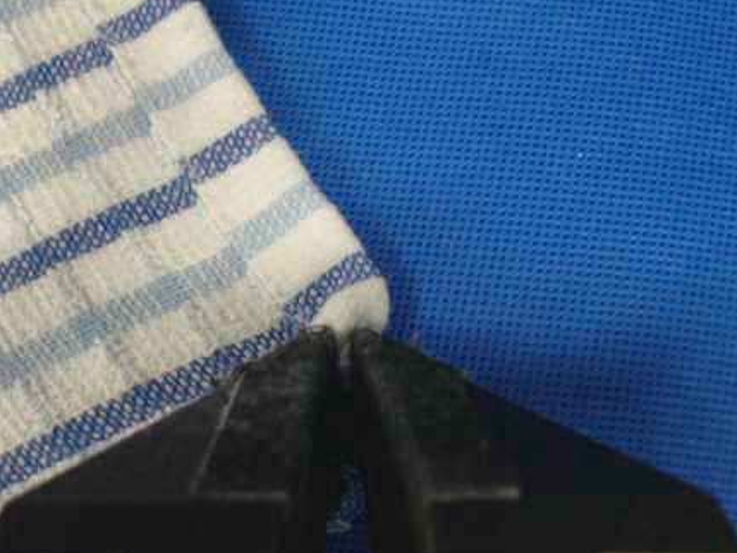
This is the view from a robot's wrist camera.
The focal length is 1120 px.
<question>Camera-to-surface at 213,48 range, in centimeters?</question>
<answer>roughly 17.7 centimeters</answer>
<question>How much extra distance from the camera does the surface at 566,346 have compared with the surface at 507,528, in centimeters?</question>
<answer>roughly 7.9 centimeters</answer>
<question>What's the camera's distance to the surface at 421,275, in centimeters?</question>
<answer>roughly 16.6 centimeters</answer>
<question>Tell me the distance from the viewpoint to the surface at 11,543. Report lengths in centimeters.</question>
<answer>roughly 8.1 centimeters</answer>
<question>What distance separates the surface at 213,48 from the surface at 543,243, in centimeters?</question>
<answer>roughly 6.0 centimeters</answer>
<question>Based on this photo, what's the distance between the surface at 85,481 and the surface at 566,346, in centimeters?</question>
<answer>roughly 9.0 centimeters</answer>
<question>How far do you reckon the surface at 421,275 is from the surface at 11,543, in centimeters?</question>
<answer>roughly 9.4 centimeters</answer>
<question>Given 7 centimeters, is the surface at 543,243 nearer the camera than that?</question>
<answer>no</answer>
